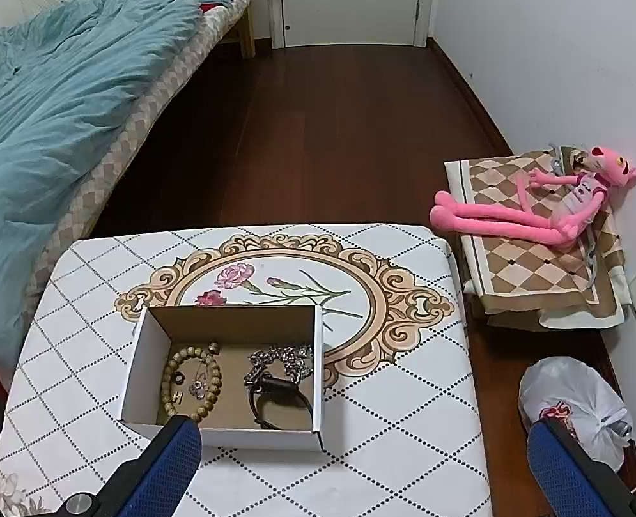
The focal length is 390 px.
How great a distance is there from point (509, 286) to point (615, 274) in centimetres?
26.1

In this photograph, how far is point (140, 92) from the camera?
81.9 centimetres

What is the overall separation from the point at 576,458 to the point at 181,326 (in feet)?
1.25

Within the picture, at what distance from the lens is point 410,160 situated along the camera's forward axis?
53.33 inches

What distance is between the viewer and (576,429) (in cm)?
54.0

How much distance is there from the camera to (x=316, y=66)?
1963mm

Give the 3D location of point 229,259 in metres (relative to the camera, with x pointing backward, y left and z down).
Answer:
(-0.493, 0.113, 0.000)

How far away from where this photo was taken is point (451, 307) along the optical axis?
0.43 meters

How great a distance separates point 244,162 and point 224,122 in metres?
0.35

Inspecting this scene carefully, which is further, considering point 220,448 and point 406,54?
point 406,54

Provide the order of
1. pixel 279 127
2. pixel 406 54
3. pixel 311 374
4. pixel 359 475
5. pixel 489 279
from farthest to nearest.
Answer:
pixel 406 54
pixel 279 127
pixel 489 279
pixel 311 374
pixel 359 475

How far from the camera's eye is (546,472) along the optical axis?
0.08m

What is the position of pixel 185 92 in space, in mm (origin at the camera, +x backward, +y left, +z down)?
(-1869, 710, -882)

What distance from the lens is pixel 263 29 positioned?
2.09 meters

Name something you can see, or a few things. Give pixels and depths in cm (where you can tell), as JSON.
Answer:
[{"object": "silver chain", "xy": [279, 358]}, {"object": "wooden bead bracelet", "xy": [167, 379]}, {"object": "small open cardboard box", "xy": [142, 358], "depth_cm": 34.6}, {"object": "white plastic bag", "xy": [571, 409], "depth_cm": 58.0}, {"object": "pink plush toy", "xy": [546, 204], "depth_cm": 84.8}, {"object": "black band", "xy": [279, 399]}]

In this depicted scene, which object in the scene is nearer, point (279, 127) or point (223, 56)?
point (279, 127)

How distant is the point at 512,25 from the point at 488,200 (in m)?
0.79

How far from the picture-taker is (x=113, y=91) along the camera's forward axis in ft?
2.33
